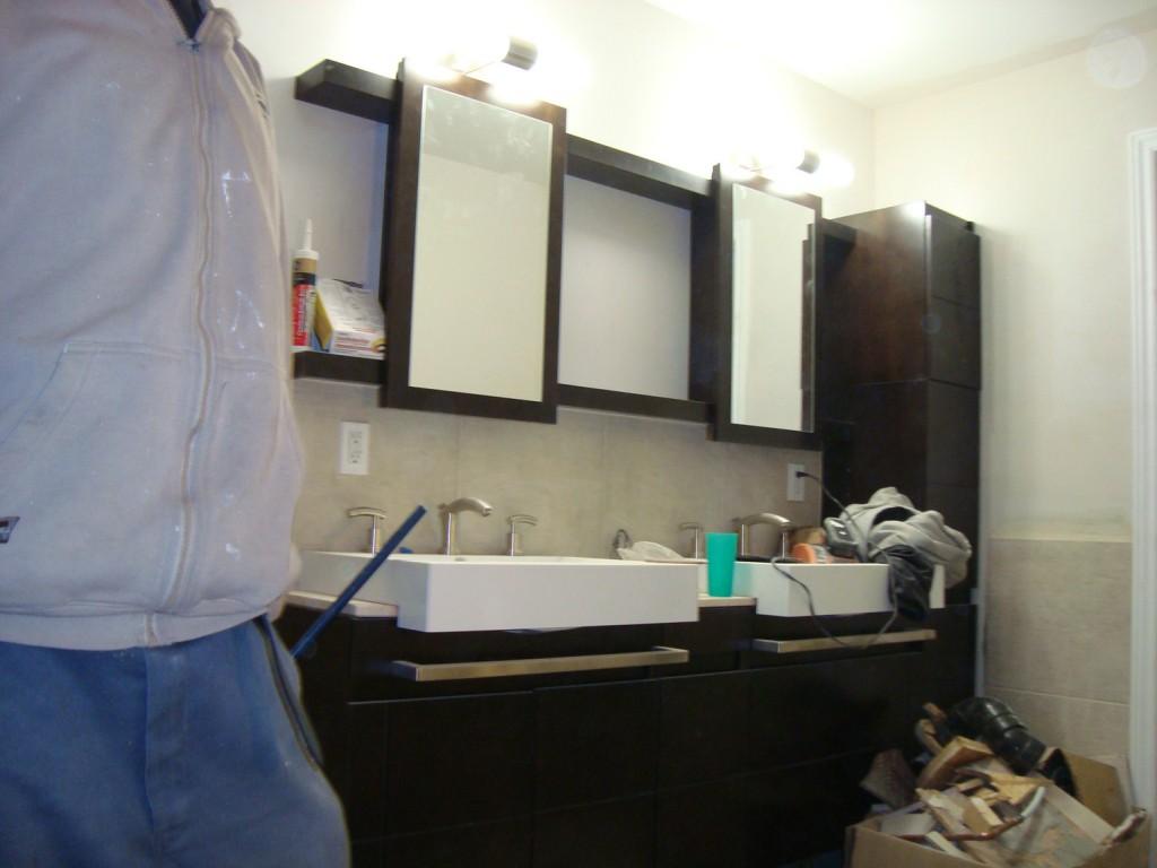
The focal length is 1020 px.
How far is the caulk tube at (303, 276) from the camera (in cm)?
195.8
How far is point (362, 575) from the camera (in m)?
1.085
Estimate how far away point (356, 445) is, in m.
2.086
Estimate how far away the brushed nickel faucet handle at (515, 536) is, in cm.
228.3
